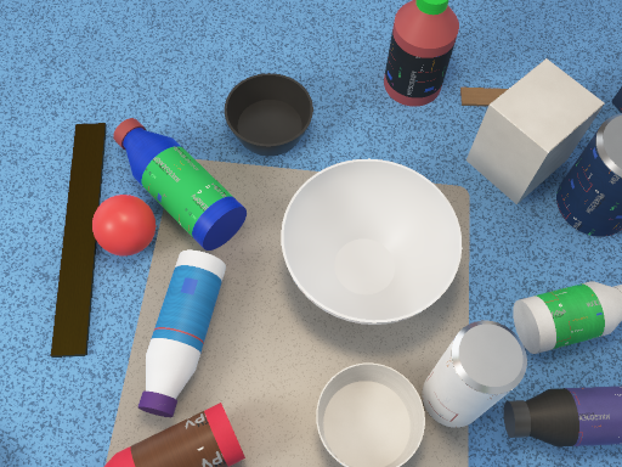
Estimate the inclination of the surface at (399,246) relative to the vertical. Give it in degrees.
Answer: 50 deg
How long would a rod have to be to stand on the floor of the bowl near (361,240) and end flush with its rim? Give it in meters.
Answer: 0.066 meters
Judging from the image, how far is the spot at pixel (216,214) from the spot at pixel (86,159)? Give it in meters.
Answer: 0.174 meters
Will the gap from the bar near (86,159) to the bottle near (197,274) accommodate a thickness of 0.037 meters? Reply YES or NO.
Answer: YES
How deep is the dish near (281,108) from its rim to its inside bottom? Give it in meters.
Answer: 0.030 meters
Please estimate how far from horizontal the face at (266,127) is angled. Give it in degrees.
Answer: 0 deg
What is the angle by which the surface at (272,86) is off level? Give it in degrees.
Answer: 73 deg
